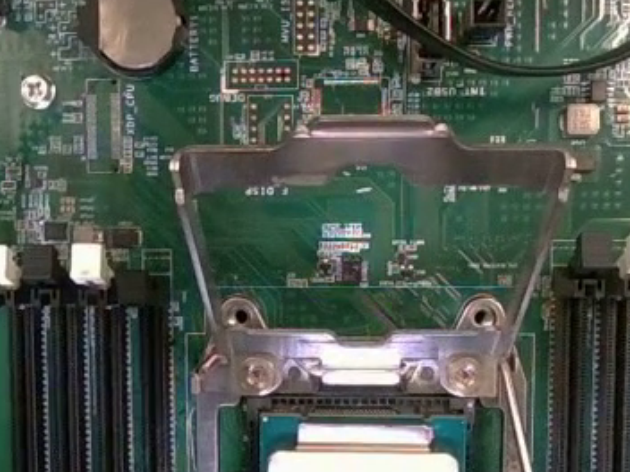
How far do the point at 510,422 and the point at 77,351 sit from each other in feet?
0.333

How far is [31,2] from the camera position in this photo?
0.170m

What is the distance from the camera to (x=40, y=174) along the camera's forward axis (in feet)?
0.551

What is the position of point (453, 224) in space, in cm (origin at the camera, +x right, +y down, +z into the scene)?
(3.2, -0.2, 16.4)

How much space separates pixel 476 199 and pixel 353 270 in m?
0.033

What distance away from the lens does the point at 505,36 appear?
165 millimetres

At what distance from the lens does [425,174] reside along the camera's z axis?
11.0 centimetres

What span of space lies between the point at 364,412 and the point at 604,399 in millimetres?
55

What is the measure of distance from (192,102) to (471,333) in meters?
0.083

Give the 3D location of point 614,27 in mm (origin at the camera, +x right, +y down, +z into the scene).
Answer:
(68, -47, 164)

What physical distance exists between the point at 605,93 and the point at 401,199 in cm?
5.2

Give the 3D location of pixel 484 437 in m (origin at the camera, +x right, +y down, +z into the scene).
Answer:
(0.039, 0.047, 0.160)

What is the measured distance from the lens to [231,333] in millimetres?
151

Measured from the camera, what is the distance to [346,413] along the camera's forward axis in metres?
0.156

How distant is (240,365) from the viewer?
157 mm

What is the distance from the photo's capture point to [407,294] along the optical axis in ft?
0.536

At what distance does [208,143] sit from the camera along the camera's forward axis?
16.7cm

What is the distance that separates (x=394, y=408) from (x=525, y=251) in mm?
47
